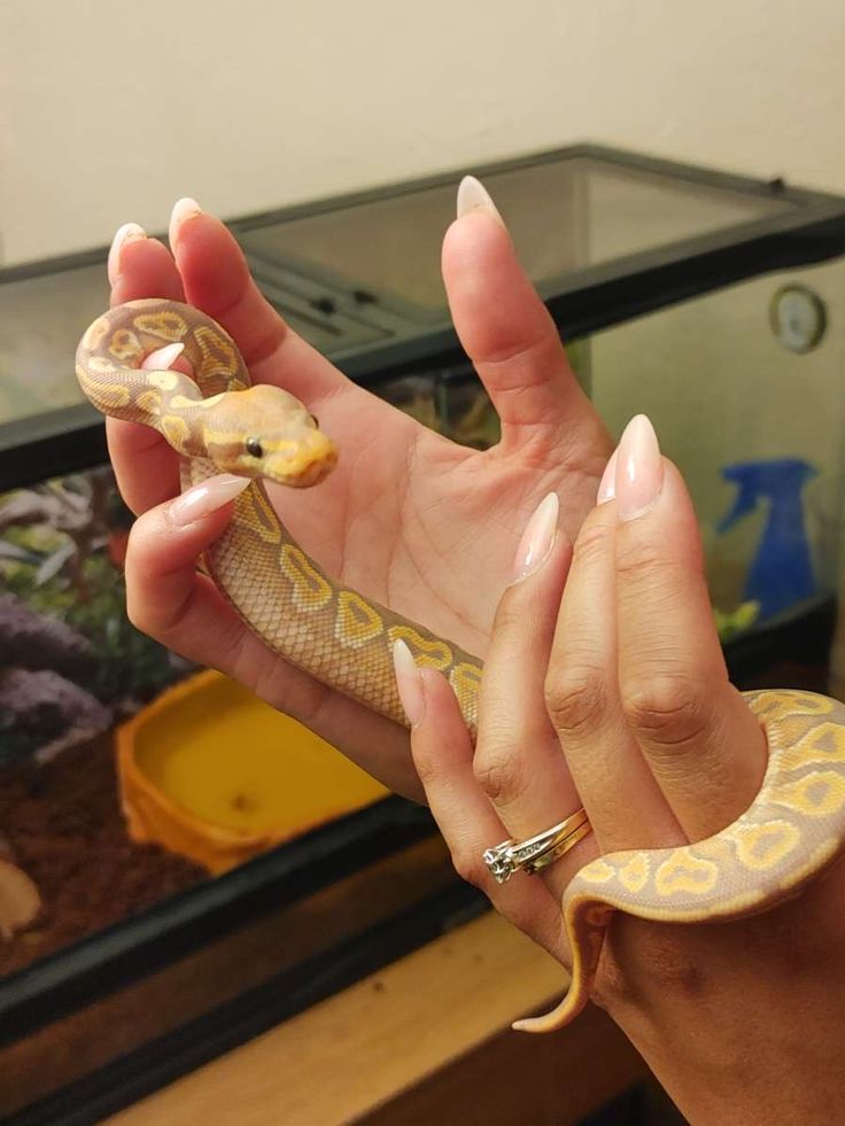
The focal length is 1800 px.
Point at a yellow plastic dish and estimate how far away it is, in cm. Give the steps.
Location: (229, 775)
Edges: (118, 759), (382, 796)
Size in the image = sqrt((382 - 118)^2 + (796 - 759)^2) = 267 px
True size ≈ 18.0 cm
Depth = focal length * true size / size in the image = 1800 * 18.0 / 267 = 121.3 cm
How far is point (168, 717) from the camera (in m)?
1.198
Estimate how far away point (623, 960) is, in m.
0.727
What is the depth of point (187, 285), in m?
0.873
